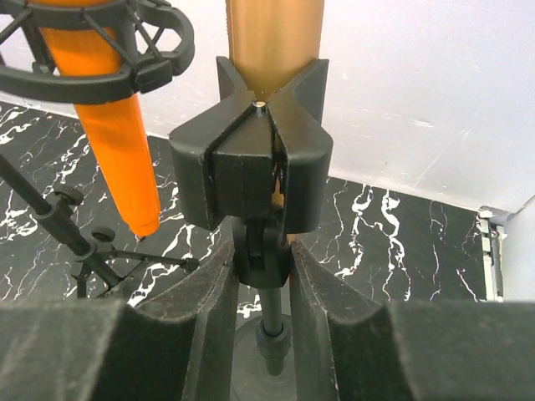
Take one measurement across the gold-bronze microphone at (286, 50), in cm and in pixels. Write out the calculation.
Physical span ~ 3.0 cm
Edges: (230, 50), (318, 50)
Apparent span = 318 - 230 = 88 px
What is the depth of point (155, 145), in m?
0.514
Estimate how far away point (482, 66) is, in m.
0.310
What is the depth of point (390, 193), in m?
0.462
